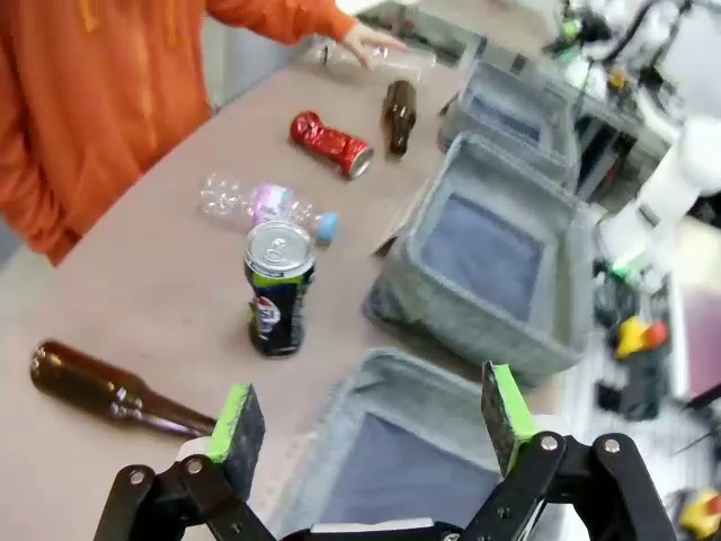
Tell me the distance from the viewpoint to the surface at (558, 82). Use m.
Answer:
1.485 m.
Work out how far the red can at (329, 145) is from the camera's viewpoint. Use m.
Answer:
0.554 m.
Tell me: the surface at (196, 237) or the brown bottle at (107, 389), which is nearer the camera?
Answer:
The brown bottle at (107, 389).
